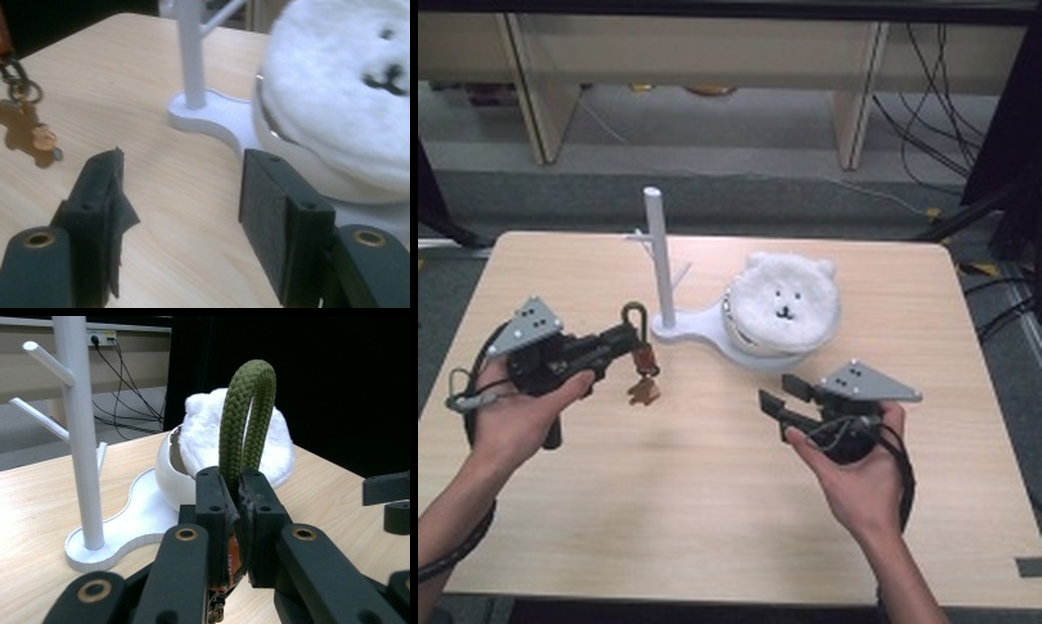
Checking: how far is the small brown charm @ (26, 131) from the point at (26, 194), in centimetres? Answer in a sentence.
The real-world distance between the small brown charm @ (26, 131) and the point at (26, 194) is approximately 10.5 centimetres.
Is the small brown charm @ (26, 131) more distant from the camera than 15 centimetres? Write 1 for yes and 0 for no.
1
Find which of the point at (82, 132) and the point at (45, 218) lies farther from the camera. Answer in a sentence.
Comparing the point at (45, 218) and the point at (82, 132), the more distant object is the point at (82, 132).
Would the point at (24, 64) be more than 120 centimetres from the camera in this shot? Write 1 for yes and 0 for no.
0
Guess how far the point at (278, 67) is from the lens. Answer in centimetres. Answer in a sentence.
The estimated depth of the point at (278, 67) from the camera is 22.6 centimetres.
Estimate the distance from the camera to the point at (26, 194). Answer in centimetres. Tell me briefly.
The depth at the point at (26, 194) is 29.5 centimetres.
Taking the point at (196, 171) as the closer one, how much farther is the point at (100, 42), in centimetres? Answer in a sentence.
Depth-wise, the point at (100, 42) exceeds the point at (196, 171) by 23.4 centimetres.
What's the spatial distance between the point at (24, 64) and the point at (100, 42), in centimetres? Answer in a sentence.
Taking depth into account, the point at (24, 64) and the point at (100, 42) are 12.0 centimetres apart.
